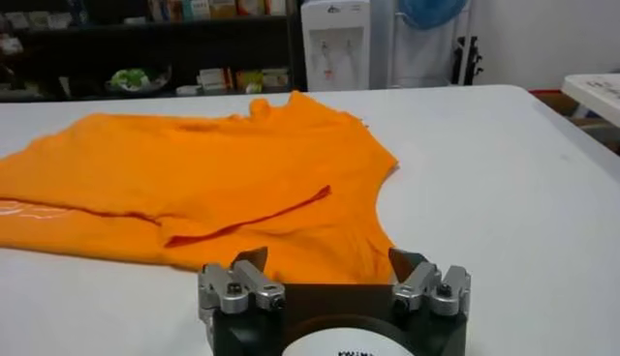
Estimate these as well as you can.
Checking: how far is the spot at pixel (29, 53) from my camera right now? About 160.3cm
Would you say the spot at pixel (139, 163) is behind the spot at pixel (37, 305), depth-wise, from the camera's view? Yes
As seen in the photo, which lies farther from the camera: the shirt located at (195, 178) or the spot at pixel (179, 256)? The shirt located at (195, 178)
Estimate the camera's range to the spot at pixel (259, 32). About 178.5cm
Depth reading at the spot at pixel (47, 183)? About 38.4cm
From the camera, how far is the spot at pixel (270, 72)? About 179.4cm
